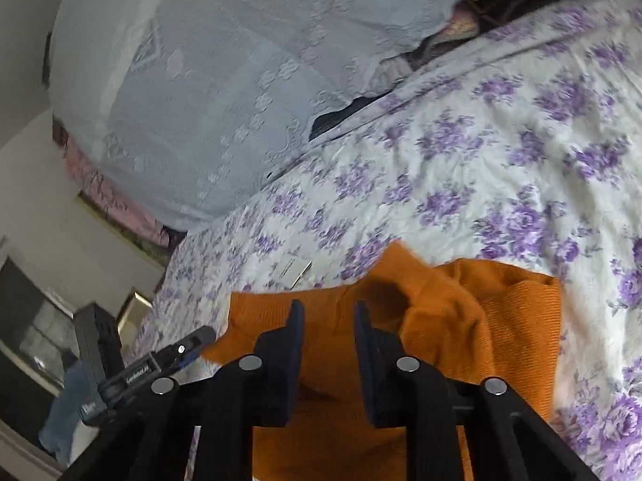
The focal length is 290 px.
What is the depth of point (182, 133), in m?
0.748
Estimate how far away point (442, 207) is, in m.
0.263
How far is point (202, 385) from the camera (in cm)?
7.4
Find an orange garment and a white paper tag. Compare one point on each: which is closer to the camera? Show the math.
Orange garment: pixel (475, 319), depth: about 14.2 cm
White paper tag: pixel (292, 268), depth: about 40.8 cm
Comparison: 14.2 < 40.8
Closer to the camera: orange garment
